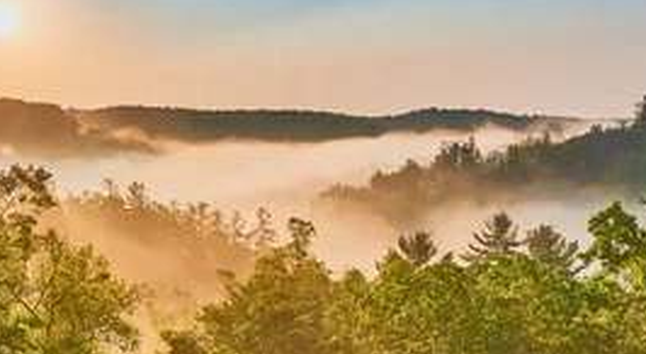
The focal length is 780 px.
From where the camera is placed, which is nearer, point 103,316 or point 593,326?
point 103,316

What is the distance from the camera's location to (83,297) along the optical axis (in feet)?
59.7

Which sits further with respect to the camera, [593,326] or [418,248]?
[418,248]

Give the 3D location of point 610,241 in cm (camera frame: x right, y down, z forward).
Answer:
(1087, 237, 3156)

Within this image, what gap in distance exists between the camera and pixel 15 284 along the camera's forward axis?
17.5 metres

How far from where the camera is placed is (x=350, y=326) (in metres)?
25.2

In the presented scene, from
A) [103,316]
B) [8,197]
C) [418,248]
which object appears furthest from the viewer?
[418,248]

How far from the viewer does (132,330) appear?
18.5 metres

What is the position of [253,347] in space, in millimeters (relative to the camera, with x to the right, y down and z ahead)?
(-2240, 5334, 25030)

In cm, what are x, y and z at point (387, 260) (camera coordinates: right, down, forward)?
(206, 274, 2680)

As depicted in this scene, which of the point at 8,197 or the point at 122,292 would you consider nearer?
the point at 8,197

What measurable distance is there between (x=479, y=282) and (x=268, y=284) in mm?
8035

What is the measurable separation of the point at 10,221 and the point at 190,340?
35.3 ft

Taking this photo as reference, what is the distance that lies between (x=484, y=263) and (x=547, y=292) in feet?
11.8

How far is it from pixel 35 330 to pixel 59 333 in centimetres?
68

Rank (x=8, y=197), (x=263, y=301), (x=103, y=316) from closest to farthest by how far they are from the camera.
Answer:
1. (x=8, y=197)
2. (x=103, y=316)
3. (x=263, y=301)

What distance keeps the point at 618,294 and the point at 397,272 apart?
413 inches

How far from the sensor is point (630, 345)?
1116 inches

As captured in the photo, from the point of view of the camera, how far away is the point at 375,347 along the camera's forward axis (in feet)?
81.0

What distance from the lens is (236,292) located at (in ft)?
83.3

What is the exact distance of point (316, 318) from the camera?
26562 millimetres

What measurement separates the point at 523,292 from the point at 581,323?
2.09 meters

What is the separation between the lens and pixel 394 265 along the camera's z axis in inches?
1028
